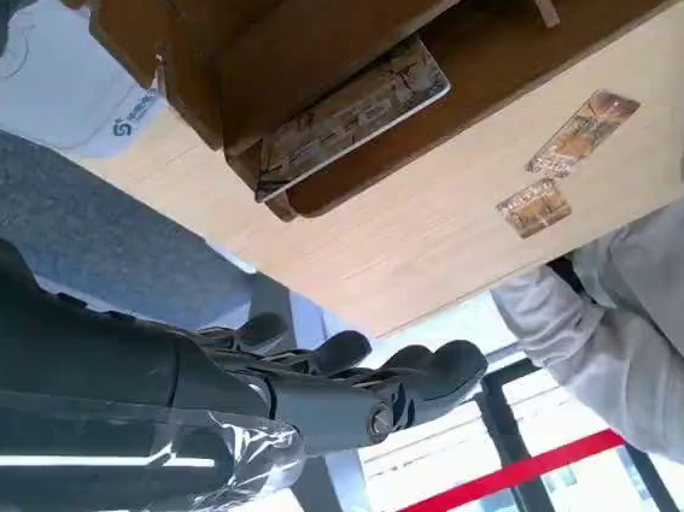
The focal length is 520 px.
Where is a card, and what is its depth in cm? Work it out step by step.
Location: (608, 109)
Opposite edges: (544, 173), (621, 96)
Size in the image = sqrt((621 - 544)**2 + (173 - 96)**2) = 109 px
Real size ~ 8.4 cm
Distance from the camera = focal length * real size / size in the image = 520 * 8.4 / 109 = 40.1 cm
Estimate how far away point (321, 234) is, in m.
0.437
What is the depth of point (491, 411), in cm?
366.1
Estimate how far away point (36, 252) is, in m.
1.525
